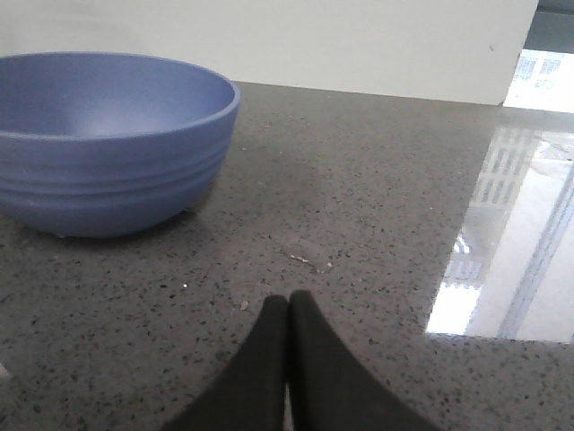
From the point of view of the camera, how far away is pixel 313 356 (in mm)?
82

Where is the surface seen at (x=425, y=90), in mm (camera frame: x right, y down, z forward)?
(175, -150, 572)

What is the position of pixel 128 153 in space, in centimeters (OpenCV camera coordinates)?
(-6.6, -2.1, 17.9)

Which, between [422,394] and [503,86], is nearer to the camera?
[422,394]

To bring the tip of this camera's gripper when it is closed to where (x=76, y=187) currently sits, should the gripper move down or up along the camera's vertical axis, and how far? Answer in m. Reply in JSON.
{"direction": "up", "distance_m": 0.040}

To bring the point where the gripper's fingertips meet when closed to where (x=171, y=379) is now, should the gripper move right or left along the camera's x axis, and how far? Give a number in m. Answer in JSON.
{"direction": "left", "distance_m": 0.045}

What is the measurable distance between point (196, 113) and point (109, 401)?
18.4 centimetres

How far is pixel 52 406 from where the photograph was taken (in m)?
0.152

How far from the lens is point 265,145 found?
0.373 metres

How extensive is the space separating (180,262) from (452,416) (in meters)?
0.140

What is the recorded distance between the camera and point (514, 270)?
251 millimetres

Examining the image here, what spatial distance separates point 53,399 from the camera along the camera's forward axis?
154 millimetres

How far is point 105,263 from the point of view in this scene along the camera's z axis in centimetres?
21.9

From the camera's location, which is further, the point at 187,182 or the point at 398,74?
the point at 398,74

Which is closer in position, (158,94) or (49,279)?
(49,279)

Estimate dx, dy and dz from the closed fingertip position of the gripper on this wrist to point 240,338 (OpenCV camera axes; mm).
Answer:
(-22, 24, 69)

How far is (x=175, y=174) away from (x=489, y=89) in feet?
1.661

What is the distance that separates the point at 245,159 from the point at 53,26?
1.090 feet

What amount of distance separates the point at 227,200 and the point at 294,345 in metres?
0.203

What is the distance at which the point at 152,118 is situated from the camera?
0.981 ft

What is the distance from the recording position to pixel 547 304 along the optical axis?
228 millimetres

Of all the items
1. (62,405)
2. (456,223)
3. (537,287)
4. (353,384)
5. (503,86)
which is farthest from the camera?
(503,86)

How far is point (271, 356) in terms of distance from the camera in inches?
3.23

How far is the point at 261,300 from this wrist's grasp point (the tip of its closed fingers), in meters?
0.092

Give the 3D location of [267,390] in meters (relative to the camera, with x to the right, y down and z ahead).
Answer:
(-0.004, 0.030, 0.071)

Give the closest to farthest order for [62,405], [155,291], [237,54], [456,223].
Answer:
[62,405]
[155,291]
[456,223]
[237,54]

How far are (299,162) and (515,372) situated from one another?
21.5cm
